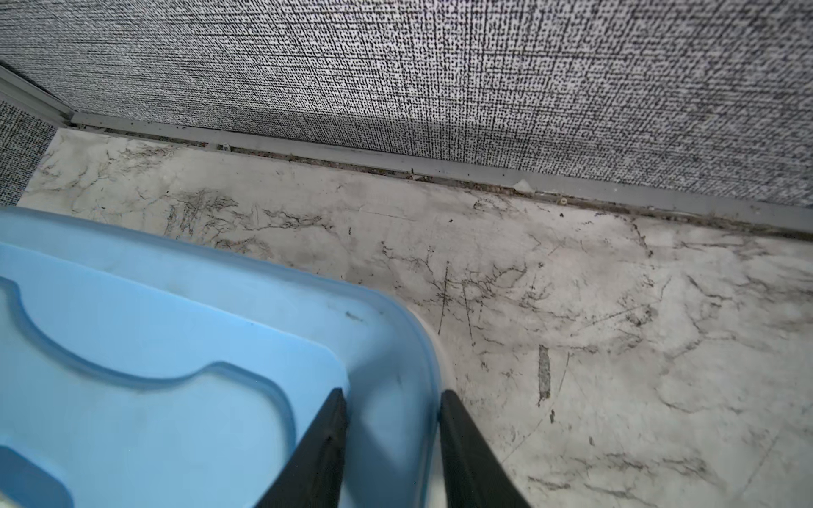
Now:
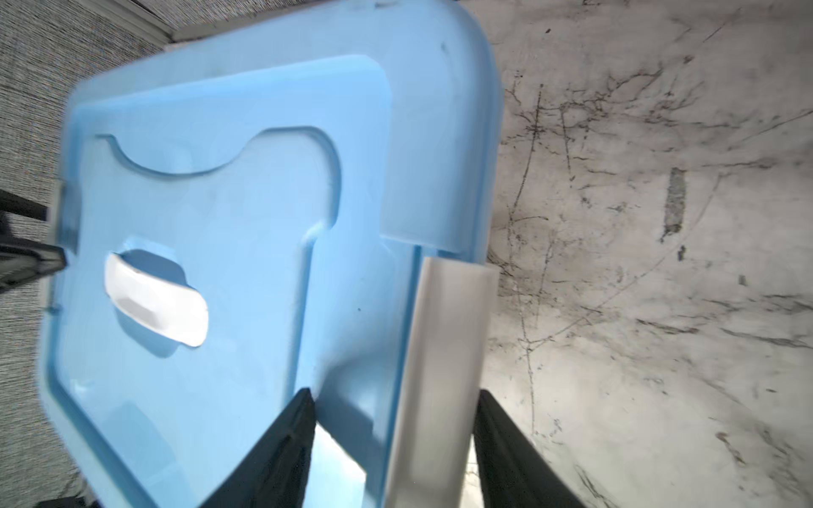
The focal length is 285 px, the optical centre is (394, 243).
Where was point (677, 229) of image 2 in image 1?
[547, 395]
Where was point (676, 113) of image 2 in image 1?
[538, 303]
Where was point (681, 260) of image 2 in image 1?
[552, 423]
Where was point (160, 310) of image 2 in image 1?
out of view
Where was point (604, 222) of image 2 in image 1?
[499, 385]
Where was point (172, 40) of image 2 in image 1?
[69, 121]
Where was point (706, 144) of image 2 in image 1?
[557, 329]
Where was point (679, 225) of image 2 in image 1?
[548, 392]
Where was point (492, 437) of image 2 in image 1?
on the gripper
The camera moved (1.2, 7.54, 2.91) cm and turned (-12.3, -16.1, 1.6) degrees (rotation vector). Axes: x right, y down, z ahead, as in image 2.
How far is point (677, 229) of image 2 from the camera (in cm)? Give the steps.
In image 1: (547, 395)
Lens distortion: small, but non-square pixels can throw off triangulation
Depth ≈ 18.6 cm
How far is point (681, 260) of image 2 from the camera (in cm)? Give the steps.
In image 1: (552, 423)
Lens distortion: small, but non-square pixels can throw off triangulation
Depth ≈ 18.4 cm
